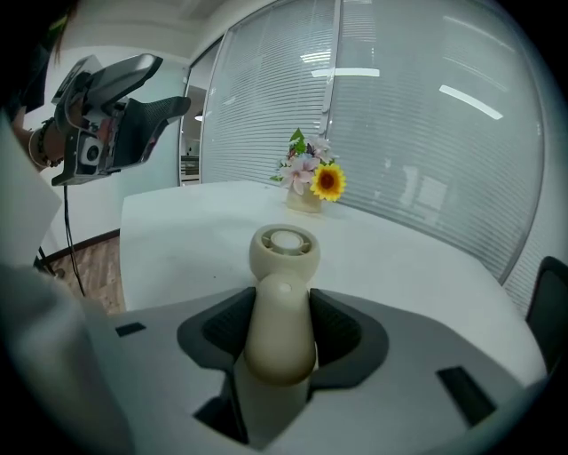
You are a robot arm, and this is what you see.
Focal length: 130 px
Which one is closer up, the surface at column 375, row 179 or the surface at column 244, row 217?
The surface at column 244, row 217 is the nearer one.

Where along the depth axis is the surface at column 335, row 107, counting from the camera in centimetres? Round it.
42 centimetres from the camera.

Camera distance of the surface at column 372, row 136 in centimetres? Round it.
The surface at column 372, row 136 sits about 39 centimetres away.

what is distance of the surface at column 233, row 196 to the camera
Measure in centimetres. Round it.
About 40 centimetres from the camera.

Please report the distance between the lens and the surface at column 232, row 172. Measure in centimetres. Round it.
The depth is 84 centimetres.

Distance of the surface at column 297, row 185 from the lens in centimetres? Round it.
Maybe 27 centimetres.

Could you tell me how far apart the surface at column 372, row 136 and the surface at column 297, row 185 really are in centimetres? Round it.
41 centimetres or so.

